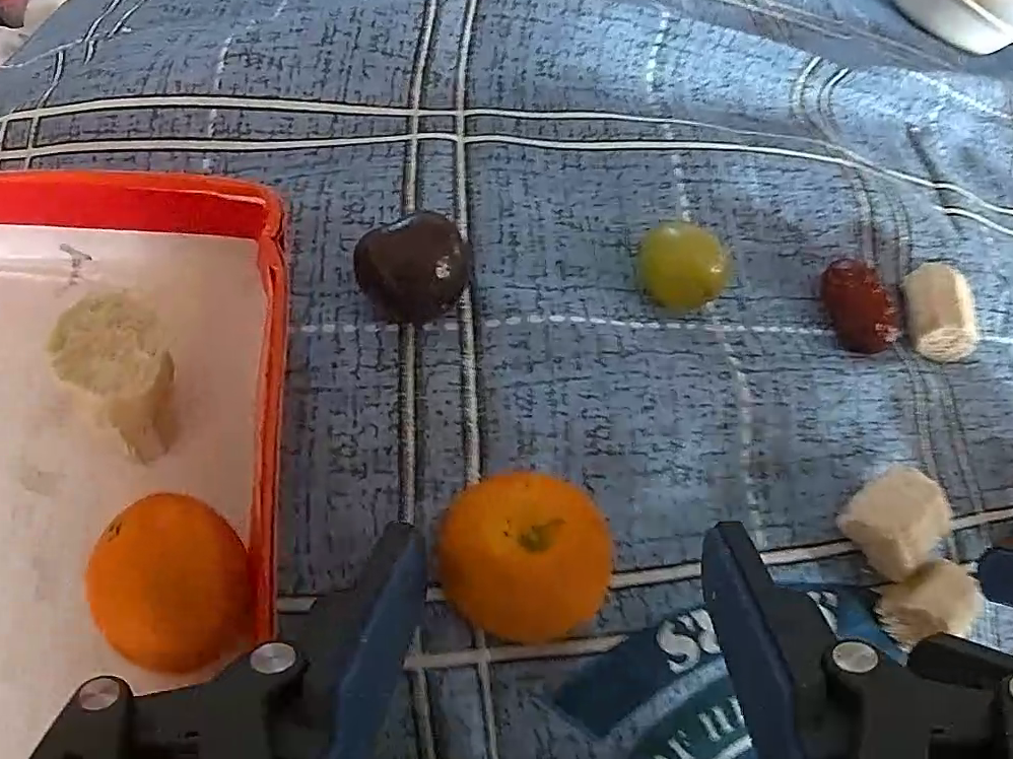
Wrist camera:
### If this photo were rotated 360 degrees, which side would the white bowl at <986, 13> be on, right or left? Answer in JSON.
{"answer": "right"}

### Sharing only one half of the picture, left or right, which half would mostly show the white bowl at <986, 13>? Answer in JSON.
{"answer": "right"}

